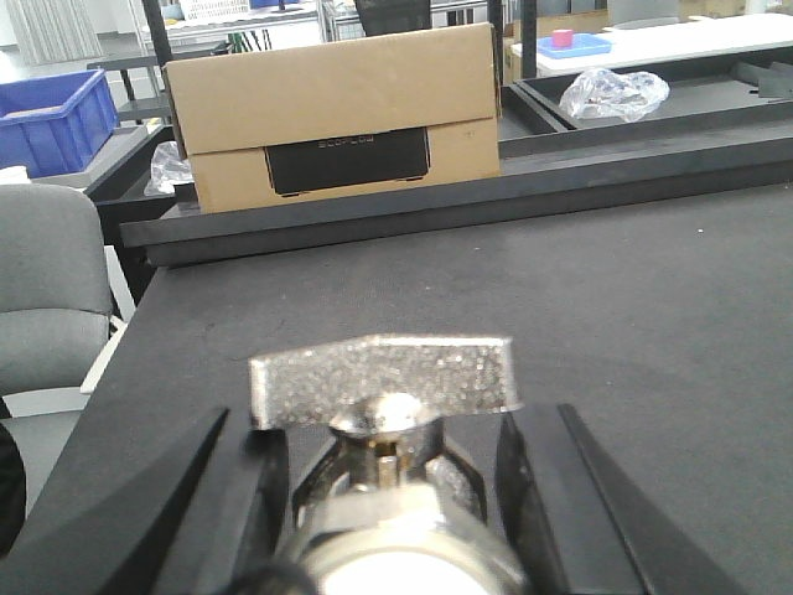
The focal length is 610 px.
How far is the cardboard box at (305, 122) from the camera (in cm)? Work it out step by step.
Real size ≈ 45.9 cm
Edge pixels: (184, 138), (496, 99)
Apparent size = √((496 - 184)² + (138 - 99)²) = 314 px
Distance = focal length · real size / apparent size = 610 · 45.9 / 314 = 89.2 cm
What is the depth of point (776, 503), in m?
0.484
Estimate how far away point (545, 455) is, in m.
0.094
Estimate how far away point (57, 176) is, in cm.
145.3
